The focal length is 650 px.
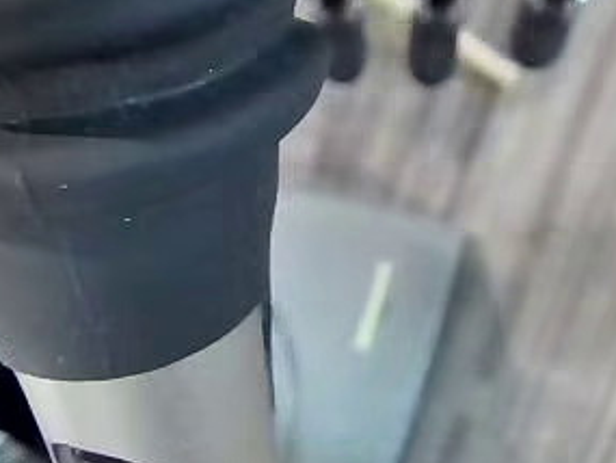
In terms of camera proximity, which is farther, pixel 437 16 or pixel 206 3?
pixel 437 16

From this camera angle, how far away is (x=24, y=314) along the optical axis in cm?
6.9

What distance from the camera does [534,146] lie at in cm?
70.7

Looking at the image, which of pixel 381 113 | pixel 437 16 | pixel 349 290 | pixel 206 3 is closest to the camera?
pixel 206 3

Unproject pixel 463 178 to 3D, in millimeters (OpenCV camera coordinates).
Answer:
(192, -65, 786)

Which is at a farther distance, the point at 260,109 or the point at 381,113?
the point at 381,113

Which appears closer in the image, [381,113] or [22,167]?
[22,167]

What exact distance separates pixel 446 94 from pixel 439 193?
13.0cm

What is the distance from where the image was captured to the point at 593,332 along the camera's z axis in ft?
2.116

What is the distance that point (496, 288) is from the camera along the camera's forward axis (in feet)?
2.434

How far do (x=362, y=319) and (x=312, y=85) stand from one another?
1.959 feet

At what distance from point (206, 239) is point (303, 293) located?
536 mm

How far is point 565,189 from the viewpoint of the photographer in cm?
67.5

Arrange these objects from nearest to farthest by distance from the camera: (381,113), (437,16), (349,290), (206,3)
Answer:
(206,3) → (437,16) → (349,290) → (381,113)

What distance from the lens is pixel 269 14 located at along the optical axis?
0.060 meters

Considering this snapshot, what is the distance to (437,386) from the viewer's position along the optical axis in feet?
2.645

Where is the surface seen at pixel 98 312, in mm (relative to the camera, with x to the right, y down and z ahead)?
(-20, 7, 68)

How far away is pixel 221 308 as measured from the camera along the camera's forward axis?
7.6cm

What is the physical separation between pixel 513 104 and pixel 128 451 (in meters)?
0.725

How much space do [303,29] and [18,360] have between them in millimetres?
45

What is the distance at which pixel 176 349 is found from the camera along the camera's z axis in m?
0.074

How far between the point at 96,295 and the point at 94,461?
22mm

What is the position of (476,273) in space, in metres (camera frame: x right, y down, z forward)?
(0.200, 0.050, 0.763)
